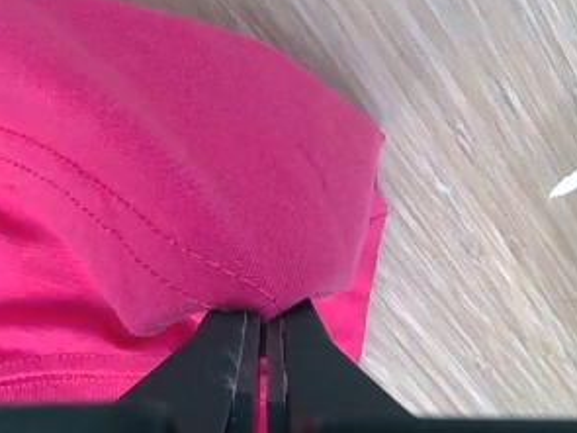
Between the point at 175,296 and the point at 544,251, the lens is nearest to the point at 175,296.
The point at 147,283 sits 15 cm from the camera.
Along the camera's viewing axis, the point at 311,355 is 10 cm out.
